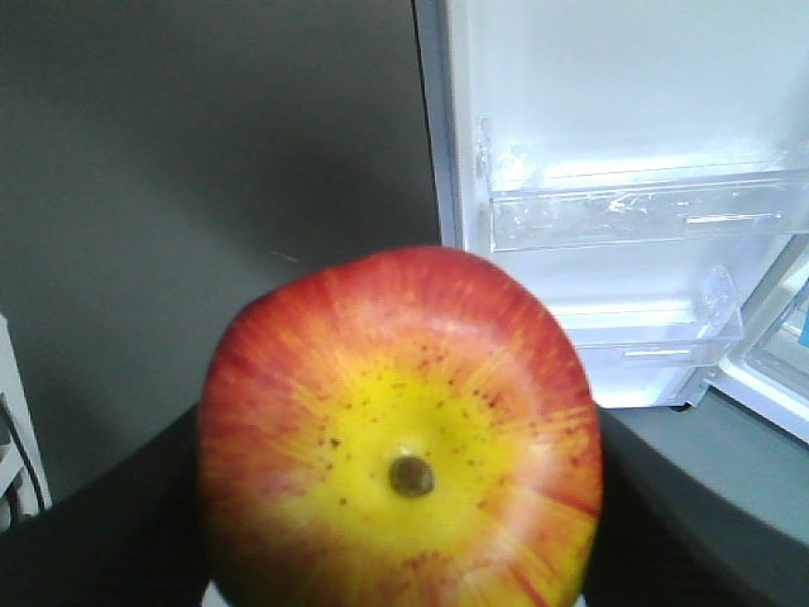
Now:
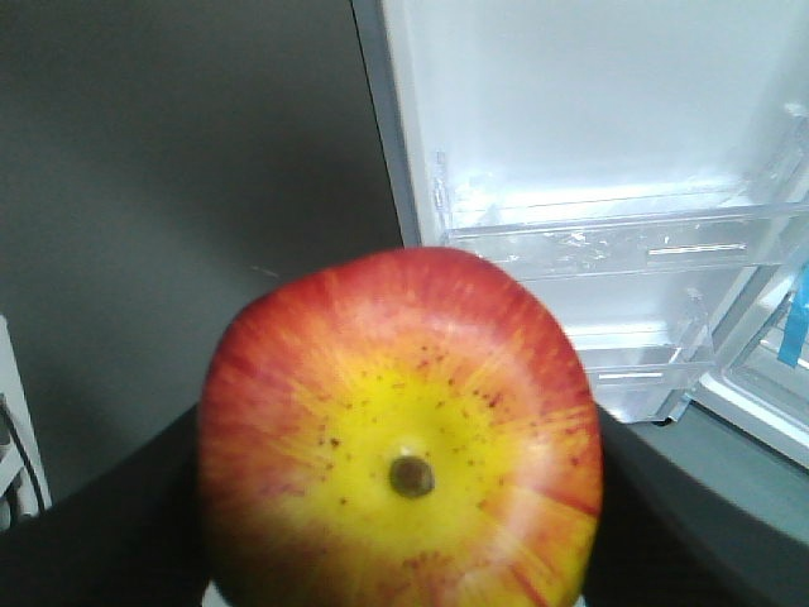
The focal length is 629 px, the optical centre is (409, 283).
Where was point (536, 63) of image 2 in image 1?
[586, 29]
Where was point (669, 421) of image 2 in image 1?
[687, 407]
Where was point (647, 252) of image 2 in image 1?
[686, 220]
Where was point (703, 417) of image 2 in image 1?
[722, 404]
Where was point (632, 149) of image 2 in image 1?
[673, 117]
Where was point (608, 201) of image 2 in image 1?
[647, 170]
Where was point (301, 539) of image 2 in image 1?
on the gripper
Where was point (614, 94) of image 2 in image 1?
[660, 60]
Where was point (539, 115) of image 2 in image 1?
[584, 82]
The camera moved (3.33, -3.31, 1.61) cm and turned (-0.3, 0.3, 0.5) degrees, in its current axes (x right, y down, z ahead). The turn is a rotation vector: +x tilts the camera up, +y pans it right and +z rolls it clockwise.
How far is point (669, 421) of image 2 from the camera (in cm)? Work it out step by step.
Same point in image 1: (687, 407)
Lens distortion: small
Without the rotation = (687, 407) rotated by (0.3, -0.3, -0.5) degrees = (684, 401)
Disparity in y = 401 − 421 = -20 px
Pixels from centre = 401 − 283 = 118 px
Depth = (focal length × move down − pixels from centre × move ahead) / disparity = (629 × (-3.31) − 118 × 1.61) / (-20) = (-2081.99 − 189.98) / (-20) = -2271.97 / (-20) = 113.6 cm
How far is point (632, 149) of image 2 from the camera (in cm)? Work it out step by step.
Same point in image 1: (673, 117)
Lens distortion: small
Without the rotation = (673, 117) rotated by (0.3, -0.3, -0.5) degrees = (668, 112)
Disparity in y = 112 − 149 = -37 px
Pixels from centre = 112 − 283 = -171 px
Depth = (focal length × move down − pixels from centre × move ahead) / disparity = (629 × (-3.31) − (-171) × 1.61) / (-37) = (-2081.99 − (-275.31)) / (-37) = -1806.68 / (-37) = 48.8 cm
